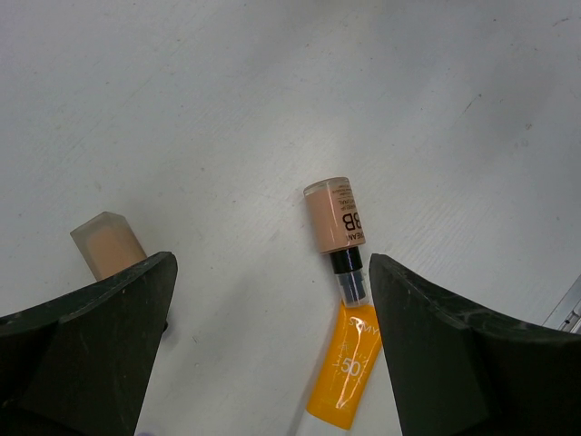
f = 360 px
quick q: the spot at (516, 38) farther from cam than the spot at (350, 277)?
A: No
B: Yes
B
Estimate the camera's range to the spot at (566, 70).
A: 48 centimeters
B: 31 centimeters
B
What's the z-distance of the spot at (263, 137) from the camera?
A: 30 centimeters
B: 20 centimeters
A
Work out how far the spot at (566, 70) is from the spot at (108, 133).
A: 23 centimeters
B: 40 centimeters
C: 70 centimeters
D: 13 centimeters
B
